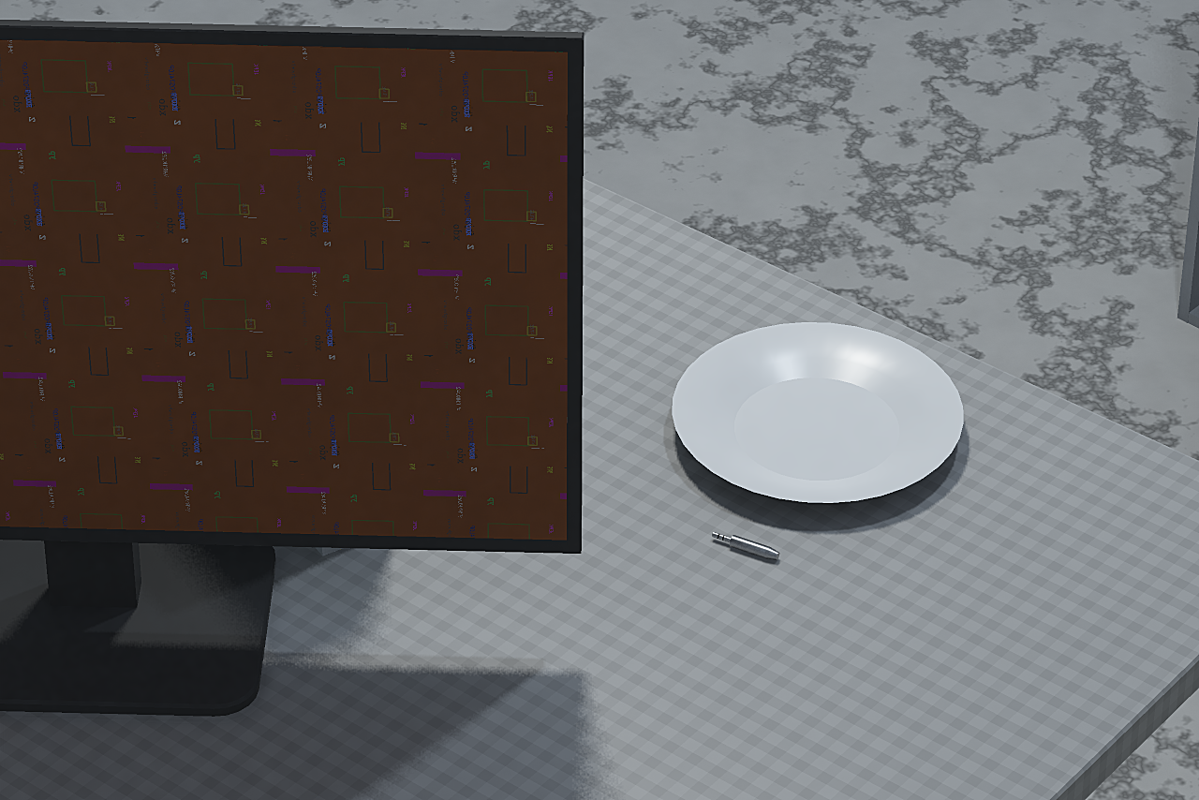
Query: please estimate depth for the plate near (818,412)
[m]
Result: The distance from the camera to the plate near (818,412) is 2.97 meters.
Query: Camera-to-plug near (748,546) range? [m]
Result: The camera is separated from the plug near (748,546) by 2.86 meters.
Query: From this vantage point, how far off is point (66,389)? [m]
Result: Point (66,389) lies at roughly 2.68 meters from the camera.
